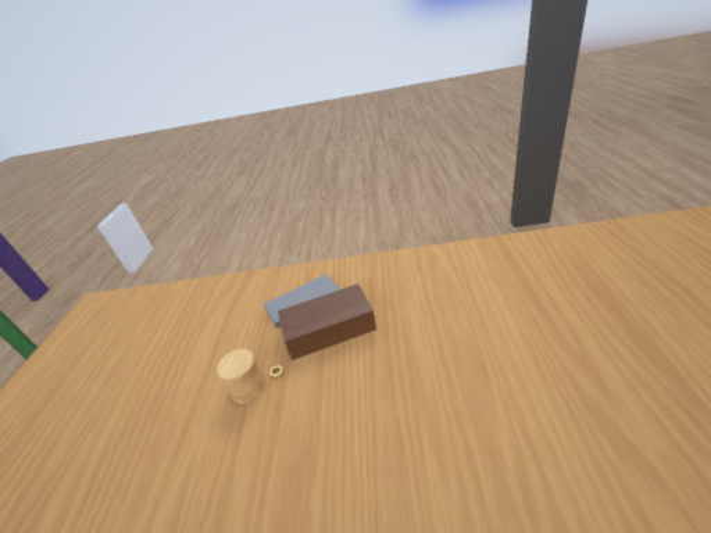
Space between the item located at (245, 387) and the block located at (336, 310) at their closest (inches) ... 1.0
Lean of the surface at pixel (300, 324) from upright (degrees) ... 90
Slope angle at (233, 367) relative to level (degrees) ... 0
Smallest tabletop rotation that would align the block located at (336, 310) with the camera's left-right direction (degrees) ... 18
